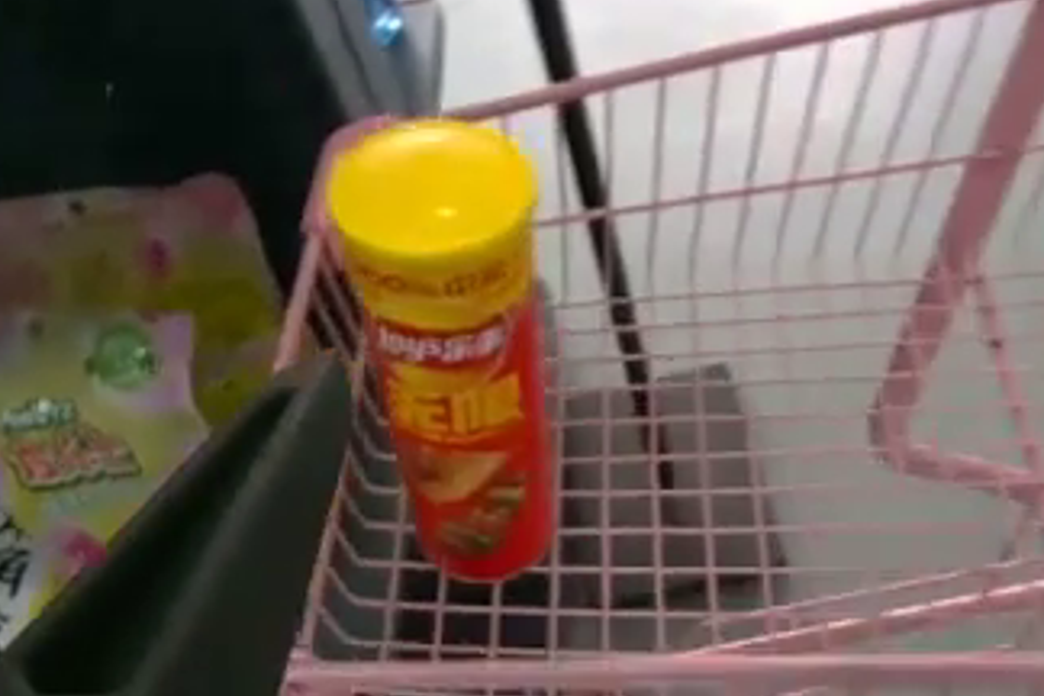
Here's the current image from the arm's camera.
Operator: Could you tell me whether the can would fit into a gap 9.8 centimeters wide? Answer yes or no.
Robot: Yes
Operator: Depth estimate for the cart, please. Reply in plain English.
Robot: Somewhere near 62.6 centimeters.
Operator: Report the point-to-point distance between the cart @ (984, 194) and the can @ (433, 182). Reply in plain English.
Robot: ~38.6 centimeters
